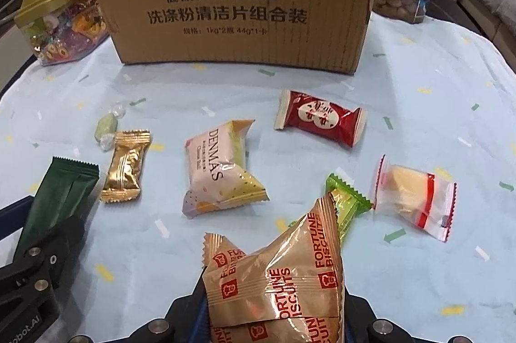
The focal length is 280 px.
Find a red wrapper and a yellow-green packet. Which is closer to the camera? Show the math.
Red wrapper: pixel (304, 111), depth ≈ 17.8 cm
Yellow-green packet: pixel (350, 202), depth ≈ 15.0 cm
Compare the depths: 15.0 < 17.8
Closer: yellow-green packet
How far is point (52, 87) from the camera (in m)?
0.24
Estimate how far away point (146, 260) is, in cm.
14.9
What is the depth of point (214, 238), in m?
0.13
